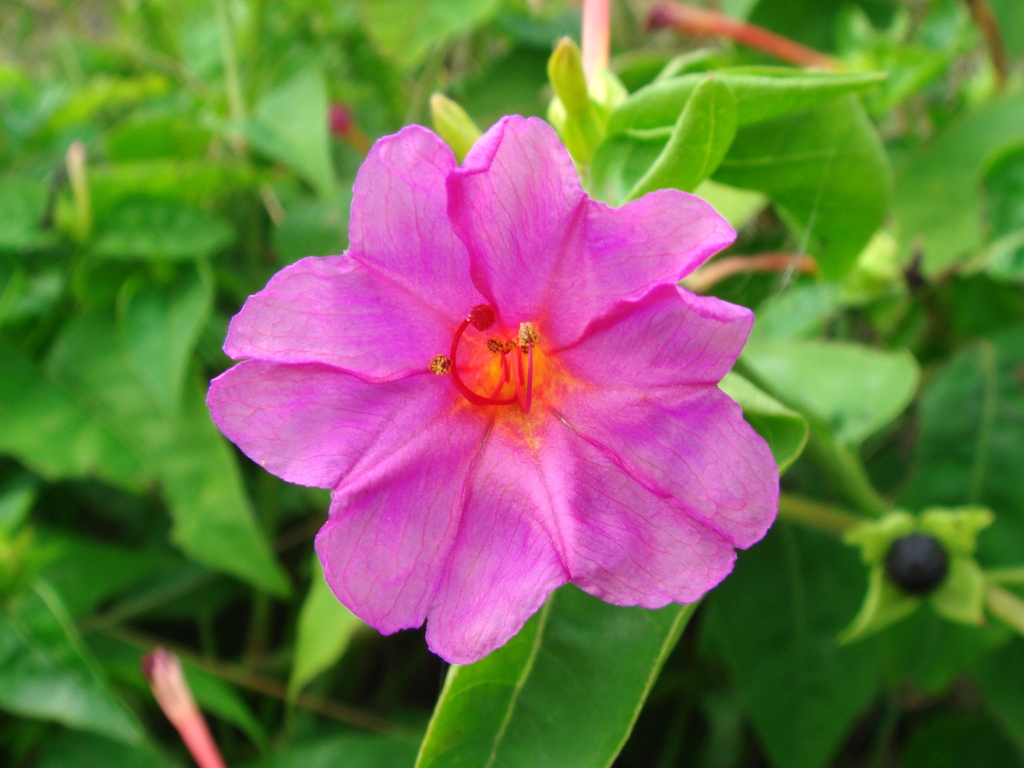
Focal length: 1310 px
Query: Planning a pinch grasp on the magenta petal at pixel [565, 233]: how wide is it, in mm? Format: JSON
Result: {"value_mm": 17}
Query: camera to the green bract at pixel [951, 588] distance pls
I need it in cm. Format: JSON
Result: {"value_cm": 12}
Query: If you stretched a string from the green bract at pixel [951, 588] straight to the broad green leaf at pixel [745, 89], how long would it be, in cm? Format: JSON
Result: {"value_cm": 5}
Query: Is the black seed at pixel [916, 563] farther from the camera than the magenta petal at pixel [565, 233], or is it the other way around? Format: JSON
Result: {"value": "black seed"}
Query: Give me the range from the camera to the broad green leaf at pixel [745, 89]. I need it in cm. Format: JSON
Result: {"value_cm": 10}
